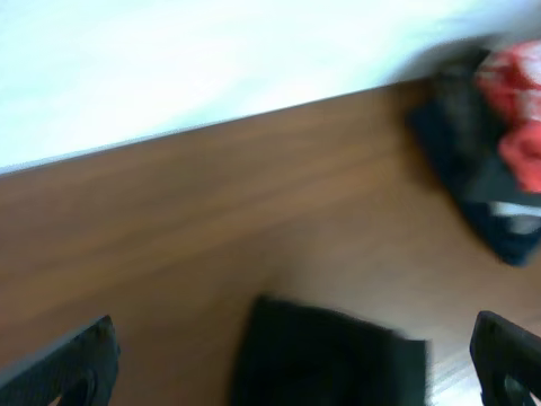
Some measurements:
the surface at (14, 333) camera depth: 34.9 cm
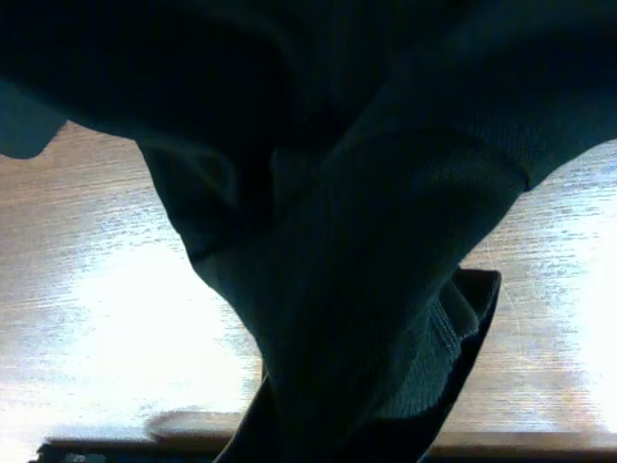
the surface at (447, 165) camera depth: 14.1 cm
